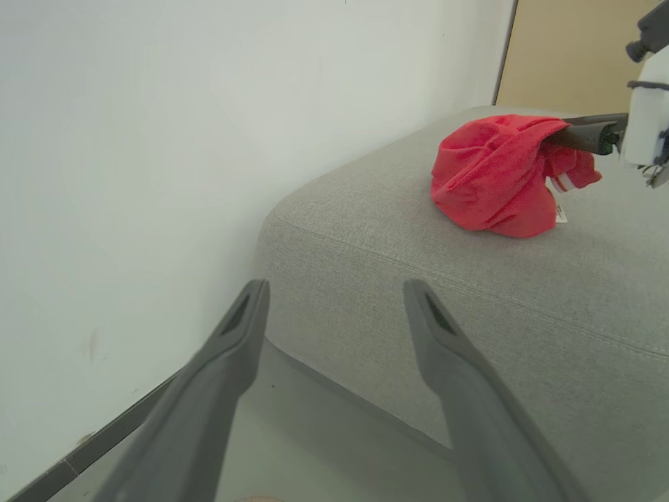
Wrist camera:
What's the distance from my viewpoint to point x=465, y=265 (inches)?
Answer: Roughly 13.4 in from the viewpoint.
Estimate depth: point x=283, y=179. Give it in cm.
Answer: It's roughly 63.1 cm from the lens.
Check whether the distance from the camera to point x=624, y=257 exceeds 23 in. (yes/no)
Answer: no
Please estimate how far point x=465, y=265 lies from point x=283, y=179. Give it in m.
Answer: Best guess: 0.396 m.
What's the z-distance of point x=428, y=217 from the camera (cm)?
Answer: I'd say 39.4 cm.
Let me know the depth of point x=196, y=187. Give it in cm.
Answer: The camera is 49.2 cm from point x=196, y=187.
